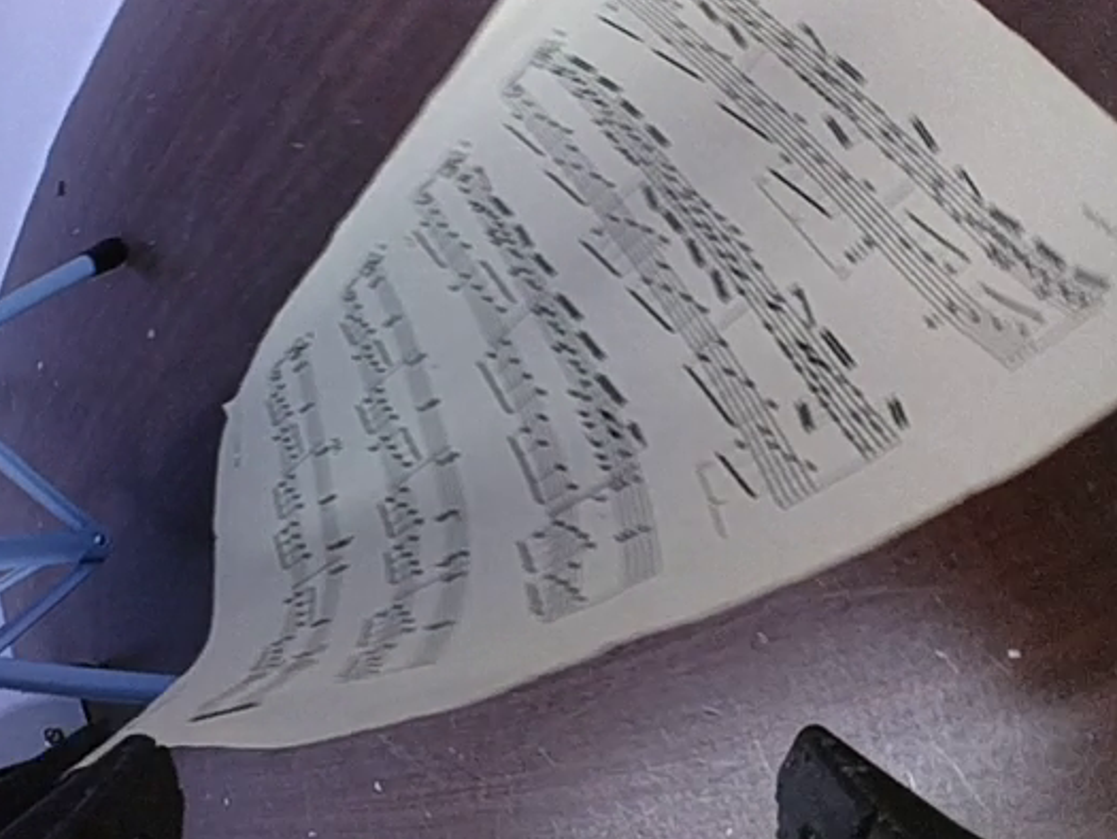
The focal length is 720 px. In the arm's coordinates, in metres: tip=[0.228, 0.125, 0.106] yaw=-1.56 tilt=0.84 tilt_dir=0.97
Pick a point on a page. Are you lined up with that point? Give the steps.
Page: at (739, 262)
Where the gripper would land if it went straight down: (743, 623)
Offset right in the image ~ 0.000 m
Offset up in the image ~ 0.088 m
Image right, in the arm's axes = (cos(yaw), sin(yaw)) = (cos(-1.56), sin(-1.56)) = (0.011, -1.000)
Image up, in the arm's axes = (-sin(yaw), cos(yaw)) = (1.000, 0.011)
Move = offset right * image right + offset up * image up = 0.000 * (0.011, -1.000) + 0.088 * (1.000, 0.011) = (0.088, 0.001) m
Goal = tip + move = (0.228, 0.125) + (0.088, 0.001) = (0.316, 0.126) m
Length of the move = sqrt(0.088**2 + 0.001**2) = 0.088 m
Lined up (within 0.02 m)? 0.088 >= 0.02, so no
